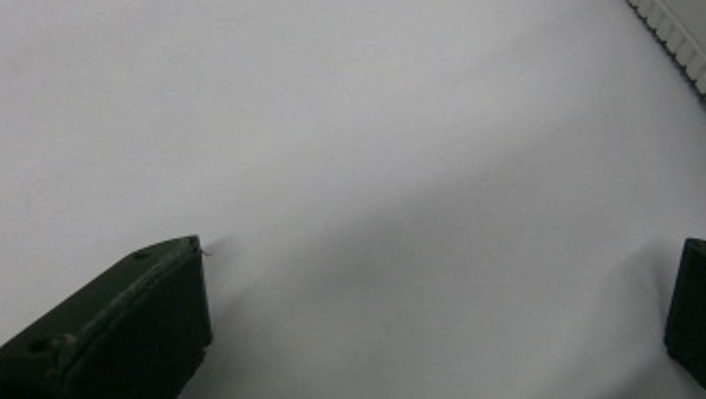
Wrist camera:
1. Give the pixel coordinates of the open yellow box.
can't see any open yellow box
2. Camera distance of the white table seen at (370, 157), in cm?
11.7
